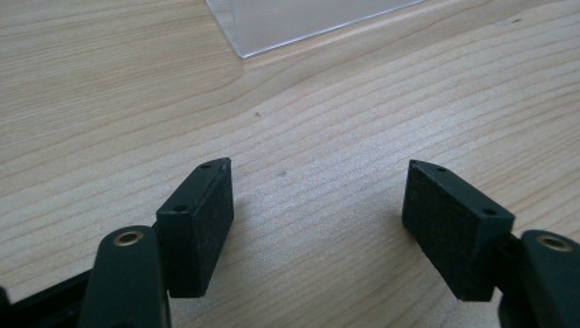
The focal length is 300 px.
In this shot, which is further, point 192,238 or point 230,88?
point 230,88

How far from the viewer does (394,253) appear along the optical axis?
0.139m

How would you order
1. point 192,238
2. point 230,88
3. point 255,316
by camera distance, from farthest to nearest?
point 230,88
point 255,316
point 192,238

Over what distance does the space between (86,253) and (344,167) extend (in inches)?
5.00

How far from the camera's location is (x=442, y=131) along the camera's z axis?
17.5cm

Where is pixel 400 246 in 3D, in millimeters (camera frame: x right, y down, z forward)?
(51, 38, 138)

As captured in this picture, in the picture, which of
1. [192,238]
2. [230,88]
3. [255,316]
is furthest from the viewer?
[230,88]

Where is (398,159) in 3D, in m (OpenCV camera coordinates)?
(0.060, -0.003, 0.164)

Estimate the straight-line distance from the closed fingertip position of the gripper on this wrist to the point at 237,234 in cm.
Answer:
4.8

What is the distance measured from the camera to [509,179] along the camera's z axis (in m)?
0.161

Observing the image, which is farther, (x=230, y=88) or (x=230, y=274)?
(x=230, y=88)

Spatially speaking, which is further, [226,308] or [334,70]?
[334,70]

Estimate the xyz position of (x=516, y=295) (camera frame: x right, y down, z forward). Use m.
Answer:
(0.054, 0.032, 0.071)

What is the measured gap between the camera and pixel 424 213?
0.105 metres

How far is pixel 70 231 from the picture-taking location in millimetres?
132

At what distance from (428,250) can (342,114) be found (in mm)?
96

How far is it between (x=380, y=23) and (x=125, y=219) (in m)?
0.210

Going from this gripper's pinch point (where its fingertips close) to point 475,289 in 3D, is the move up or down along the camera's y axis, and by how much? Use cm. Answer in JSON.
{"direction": "down", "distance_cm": 2.7}

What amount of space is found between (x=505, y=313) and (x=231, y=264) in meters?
0.098

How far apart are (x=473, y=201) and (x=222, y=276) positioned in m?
0.099

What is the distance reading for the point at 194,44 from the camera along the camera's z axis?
0.649 feet

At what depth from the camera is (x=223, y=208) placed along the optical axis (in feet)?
0.314

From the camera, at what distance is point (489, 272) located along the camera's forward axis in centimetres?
7.9

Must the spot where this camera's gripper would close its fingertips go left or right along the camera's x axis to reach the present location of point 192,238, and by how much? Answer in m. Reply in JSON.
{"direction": "left", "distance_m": 0.034}

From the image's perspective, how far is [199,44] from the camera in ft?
0.650

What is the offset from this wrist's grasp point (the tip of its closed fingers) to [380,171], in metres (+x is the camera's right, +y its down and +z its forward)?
(0.039, -0.004, 0.046)

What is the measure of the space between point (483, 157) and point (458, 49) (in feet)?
0.294
